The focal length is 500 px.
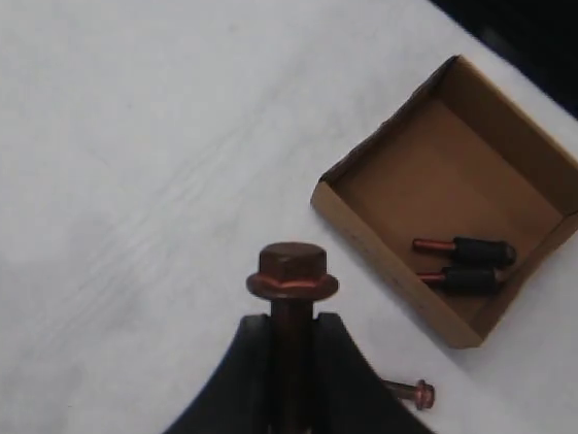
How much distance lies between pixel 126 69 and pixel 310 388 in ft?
1.224

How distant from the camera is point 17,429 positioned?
0.347 m

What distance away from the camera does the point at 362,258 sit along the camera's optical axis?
39.1cm

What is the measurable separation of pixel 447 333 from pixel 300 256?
29.5cm

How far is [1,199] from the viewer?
0.379 meters

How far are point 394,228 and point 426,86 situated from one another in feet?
0.363

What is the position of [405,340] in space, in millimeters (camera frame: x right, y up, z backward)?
(86, -91, -380)

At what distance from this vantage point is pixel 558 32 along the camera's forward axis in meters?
0.453

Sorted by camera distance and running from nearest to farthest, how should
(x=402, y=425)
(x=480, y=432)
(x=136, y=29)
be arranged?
(x=402, y=425) → (x=480, y=432) → (x=136, y=29)

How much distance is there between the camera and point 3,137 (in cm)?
38.9

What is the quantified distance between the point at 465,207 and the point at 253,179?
17.0 cm

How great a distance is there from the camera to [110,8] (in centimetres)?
41.9

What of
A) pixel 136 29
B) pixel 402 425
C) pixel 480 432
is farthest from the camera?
pixel 136 29

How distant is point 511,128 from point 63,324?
1.184ft

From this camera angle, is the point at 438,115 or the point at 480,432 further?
the point at 438,115

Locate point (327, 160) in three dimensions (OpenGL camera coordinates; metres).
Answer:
(0.031, 0.046, -0.405)

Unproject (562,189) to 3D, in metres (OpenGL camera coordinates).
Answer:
(0.210, 0.022, -0.392)

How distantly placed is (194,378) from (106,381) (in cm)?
6.0

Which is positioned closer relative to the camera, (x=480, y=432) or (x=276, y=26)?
(x=480, y=432)

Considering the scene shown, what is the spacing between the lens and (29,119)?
0.394 m

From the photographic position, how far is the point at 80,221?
38.0 centimetres

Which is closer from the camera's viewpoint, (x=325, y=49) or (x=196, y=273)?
(x=196, y=273)

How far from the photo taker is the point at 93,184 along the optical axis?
0.387m
